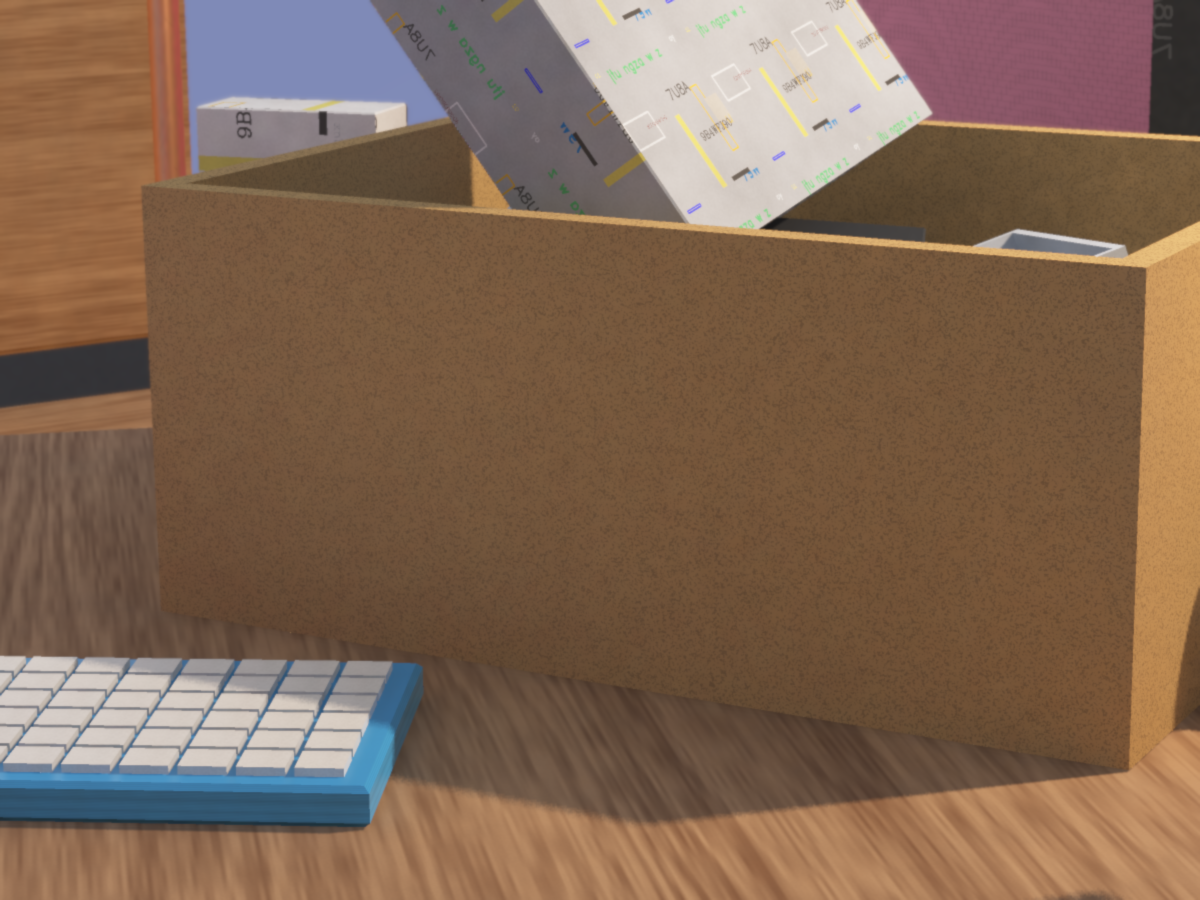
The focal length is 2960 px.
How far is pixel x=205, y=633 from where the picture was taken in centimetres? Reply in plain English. I'd say 114.8cm.
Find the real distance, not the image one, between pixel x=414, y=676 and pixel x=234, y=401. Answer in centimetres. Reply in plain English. approx 14.9cm
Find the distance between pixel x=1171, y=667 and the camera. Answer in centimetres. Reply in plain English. Approximately 101.7cm.
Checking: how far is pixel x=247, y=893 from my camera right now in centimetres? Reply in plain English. Maybe 89.2cm.
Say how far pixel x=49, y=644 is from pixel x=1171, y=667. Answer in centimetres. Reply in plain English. roughly 42.4cm
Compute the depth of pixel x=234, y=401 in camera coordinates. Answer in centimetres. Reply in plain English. 113.6cm or so.
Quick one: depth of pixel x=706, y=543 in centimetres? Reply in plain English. Its depth is about 104.8cm.
